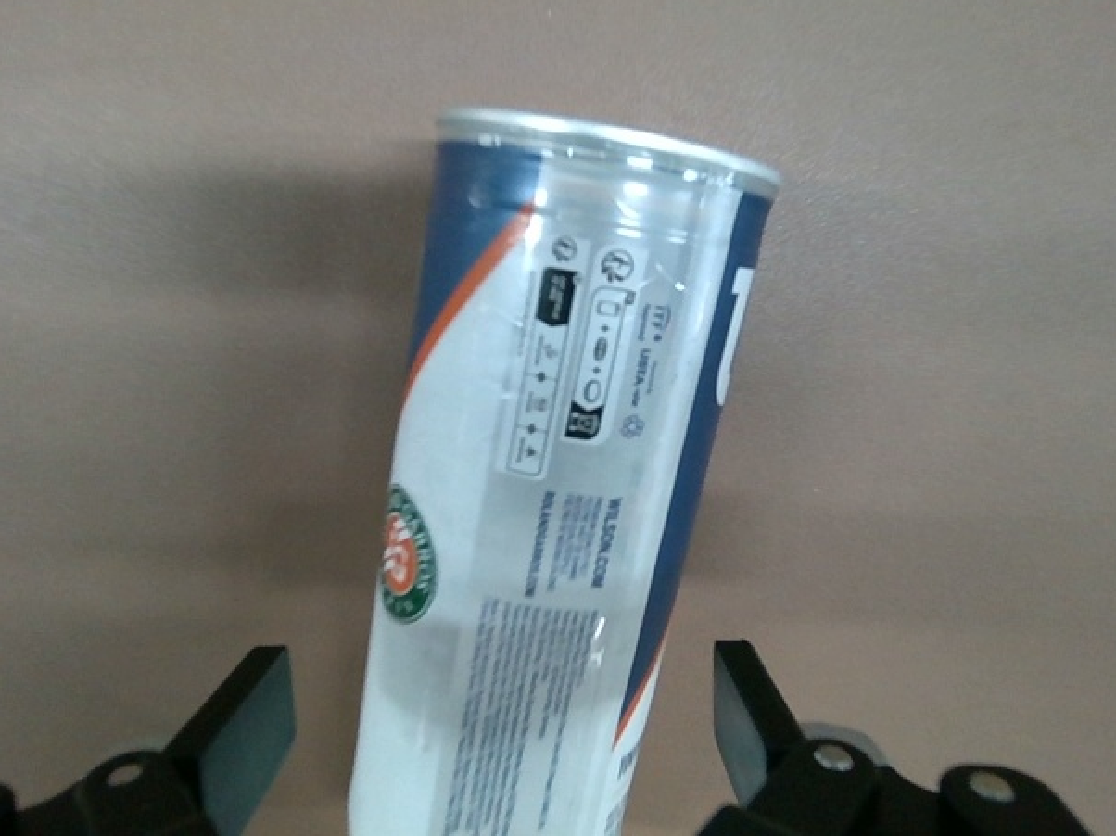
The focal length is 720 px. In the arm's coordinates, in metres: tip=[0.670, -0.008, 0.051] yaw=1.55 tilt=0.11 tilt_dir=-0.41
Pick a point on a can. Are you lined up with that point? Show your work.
Can: pixel (590, 256)
Where the gripper would land: (504, 655)
Offset right in the image ≈ 0.019 m
Offset up in the image ≈ 0.090 m
Image right, in the arm's axes = (cos(yaw), sin(yaw)) = (cos(1.55), sin(1.55)) = (0.021, 1.000)
Image up, in the arm's axes = (-sin(yaw), cos(yaw)) = (-1.000, 0.021)
Move = offset right × image right + offset up × image up = 0.019 × (0.021, 1.000) + 0.090 × (-1.000, 0.021) = (-0.090, 0.021) m
New position = tip + move = (0.670, -0.008) + (-0.090, 0.021) = (0.580, 0.013) m
Distance to move = √((-0.090)² + 0.021²) = 0.092 m
Lined up (within 0.02 m)? 0.092 ≥ 0.02, so no
